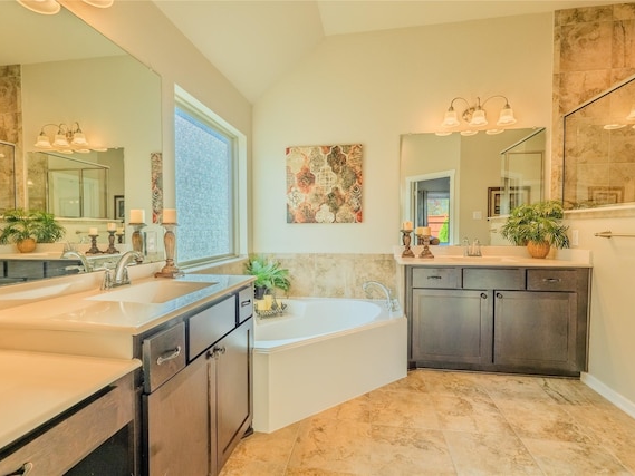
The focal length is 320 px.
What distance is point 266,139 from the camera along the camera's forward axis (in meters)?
3.30

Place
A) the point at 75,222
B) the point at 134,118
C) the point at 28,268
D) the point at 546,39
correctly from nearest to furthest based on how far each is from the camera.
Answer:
the point at 28,268 < the point at 75,222 < the point at 134,118 < the point at 546,39

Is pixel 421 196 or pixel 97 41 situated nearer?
pixel 97 41

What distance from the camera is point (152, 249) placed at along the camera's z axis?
1894mm

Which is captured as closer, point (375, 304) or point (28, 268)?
point (28, 268)

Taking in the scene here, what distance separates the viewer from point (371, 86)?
310 centimetres

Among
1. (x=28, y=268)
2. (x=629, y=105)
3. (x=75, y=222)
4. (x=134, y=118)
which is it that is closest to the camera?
(x=28, y=268)

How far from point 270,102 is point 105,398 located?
3.05 metres

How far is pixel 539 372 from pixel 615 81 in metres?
2.55

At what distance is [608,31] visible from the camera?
8.94 ft

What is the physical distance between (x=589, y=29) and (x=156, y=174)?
371 cm

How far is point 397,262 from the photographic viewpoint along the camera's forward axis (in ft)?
9.08

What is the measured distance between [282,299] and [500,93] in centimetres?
280

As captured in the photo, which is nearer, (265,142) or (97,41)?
(97,41)

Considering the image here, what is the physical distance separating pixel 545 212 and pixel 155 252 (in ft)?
9.99

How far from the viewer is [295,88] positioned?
320 cm

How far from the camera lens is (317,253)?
3.25 metres

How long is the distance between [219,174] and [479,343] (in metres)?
2.66

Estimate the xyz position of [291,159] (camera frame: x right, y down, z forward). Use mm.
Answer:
(-262, -797, 3252)

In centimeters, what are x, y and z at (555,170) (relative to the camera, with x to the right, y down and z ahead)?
(214, -61, 287)

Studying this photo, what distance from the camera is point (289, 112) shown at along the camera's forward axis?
3.24 meters

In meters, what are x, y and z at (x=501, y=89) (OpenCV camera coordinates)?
(1.70, -1.37, 2.93)

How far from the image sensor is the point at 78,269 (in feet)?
4.54
